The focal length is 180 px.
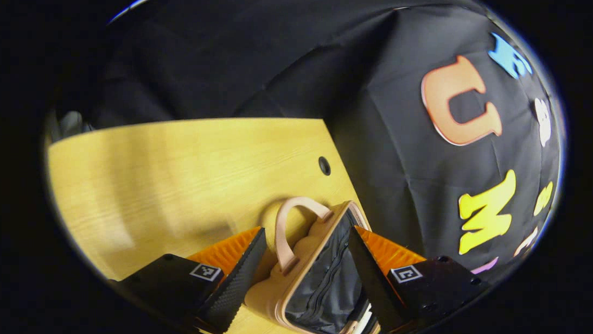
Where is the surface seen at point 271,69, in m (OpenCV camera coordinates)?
(-0.078, -0.306, 0.404)

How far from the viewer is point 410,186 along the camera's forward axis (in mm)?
415

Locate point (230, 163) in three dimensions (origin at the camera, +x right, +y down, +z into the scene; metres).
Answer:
(-0.078, -0.004, 0.193)

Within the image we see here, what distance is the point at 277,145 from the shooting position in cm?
27.6

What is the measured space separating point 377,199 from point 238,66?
23.39 inches

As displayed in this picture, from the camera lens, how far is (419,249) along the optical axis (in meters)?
0.440

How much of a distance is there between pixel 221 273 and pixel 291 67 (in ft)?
1.797

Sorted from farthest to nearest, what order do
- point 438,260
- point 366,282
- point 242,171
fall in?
1. point 242,171
2. point 366,282
3. point 438,260

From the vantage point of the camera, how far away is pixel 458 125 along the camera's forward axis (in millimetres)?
299

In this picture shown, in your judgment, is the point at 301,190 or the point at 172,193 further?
the point at 301,190

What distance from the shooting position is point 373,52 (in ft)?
1.103

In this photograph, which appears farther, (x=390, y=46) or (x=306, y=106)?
(x=306, y=106)

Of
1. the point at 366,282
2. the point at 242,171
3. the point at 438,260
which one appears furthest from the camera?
the point at 242,171

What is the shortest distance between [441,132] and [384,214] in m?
0.334

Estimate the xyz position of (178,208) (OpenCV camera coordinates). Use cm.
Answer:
(-10.9, 4.4, 12.6)

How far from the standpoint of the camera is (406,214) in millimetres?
443

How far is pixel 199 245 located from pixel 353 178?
0.457 meters

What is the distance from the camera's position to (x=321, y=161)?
1.266ft

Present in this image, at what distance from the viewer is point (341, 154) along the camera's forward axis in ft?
1.630

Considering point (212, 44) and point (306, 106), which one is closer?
point (212, 44)

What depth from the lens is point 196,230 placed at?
13.2cm

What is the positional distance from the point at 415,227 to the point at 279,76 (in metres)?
0.712

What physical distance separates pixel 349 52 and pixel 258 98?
329mm
